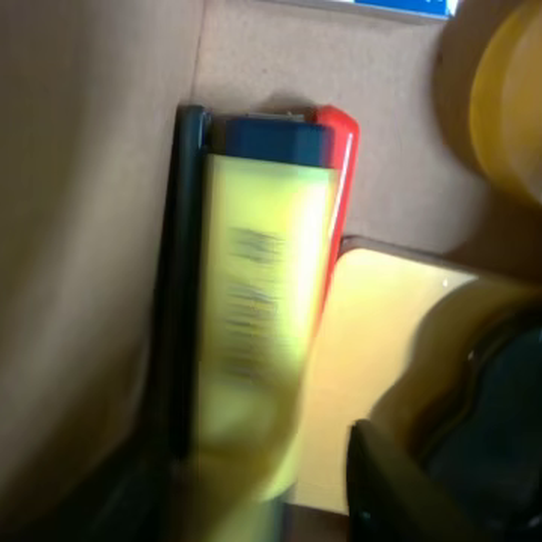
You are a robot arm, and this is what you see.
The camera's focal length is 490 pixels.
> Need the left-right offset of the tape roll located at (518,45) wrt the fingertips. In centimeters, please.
right: 6.2 cm
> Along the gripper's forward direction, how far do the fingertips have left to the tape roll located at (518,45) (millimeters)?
53 mm
